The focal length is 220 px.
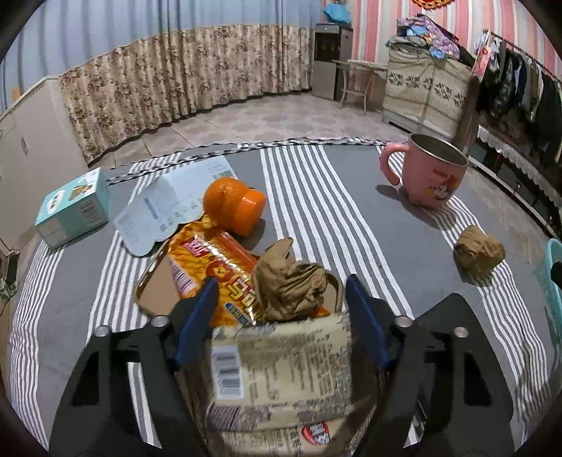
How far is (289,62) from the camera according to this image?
2.12 meters

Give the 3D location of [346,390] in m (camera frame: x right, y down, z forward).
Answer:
(0.034, 0.087, 0.085)

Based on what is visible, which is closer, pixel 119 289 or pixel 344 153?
pixel 119 289

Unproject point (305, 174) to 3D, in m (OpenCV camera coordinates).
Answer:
(0.029, -0.058, 0.253)

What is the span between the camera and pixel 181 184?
0.18 m

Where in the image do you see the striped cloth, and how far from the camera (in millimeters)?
[302,197], 226 millimeters

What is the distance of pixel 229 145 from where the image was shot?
0.30 m

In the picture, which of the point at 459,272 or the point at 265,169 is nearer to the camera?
the point at 459,272

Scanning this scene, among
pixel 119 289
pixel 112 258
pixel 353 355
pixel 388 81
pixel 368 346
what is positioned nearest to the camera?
pixel 368 346

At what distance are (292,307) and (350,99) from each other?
106.36 inches

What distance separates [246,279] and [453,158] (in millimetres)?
265

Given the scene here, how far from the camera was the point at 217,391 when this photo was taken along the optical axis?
8.7 centimetres

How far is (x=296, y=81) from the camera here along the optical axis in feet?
7.65

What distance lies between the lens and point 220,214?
0.17 metres

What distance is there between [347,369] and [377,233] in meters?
0.13

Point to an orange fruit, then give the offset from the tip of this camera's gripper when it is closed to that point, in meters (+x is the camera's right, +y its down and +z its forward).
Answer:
[233,204], offset (-0.036, -0.050, 0.032)

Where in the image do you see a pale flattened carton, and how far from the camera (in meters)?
(169,207), 0.174 meters

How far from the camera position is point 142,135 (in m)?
1.67

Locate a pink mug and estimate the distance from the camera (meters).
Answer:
[430, 172], 0.177 meters

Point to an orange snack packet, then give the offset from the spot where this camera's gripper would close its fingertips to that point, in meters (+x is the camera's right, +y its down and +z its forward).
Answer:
(214, 263), offset (-0.049, -0.006, 0.023)

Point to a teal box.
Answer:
(72,207)

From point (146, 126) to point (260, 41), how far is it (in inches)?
59.43

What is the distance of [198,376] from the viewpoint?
0.297 feet
